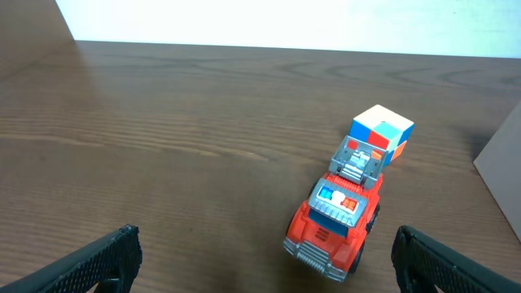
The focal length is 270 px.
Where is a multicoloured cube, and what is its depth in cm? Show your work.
Position in the image: (380, 127)
Opposite edges: (353, 120), (404, 146)
Span in pixels = sqrt((404 - 353)^2 + (146 - 120)^2) = 57 px
Real span ≈ 6.8 cm
Depth = focal length * real span / span in pixels = 270 * 6.8 / 57 = 32.2 cm
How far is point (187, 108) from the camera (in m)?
0.41
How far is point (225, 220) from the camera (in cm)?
26.7
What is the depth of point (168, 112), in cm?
40.7
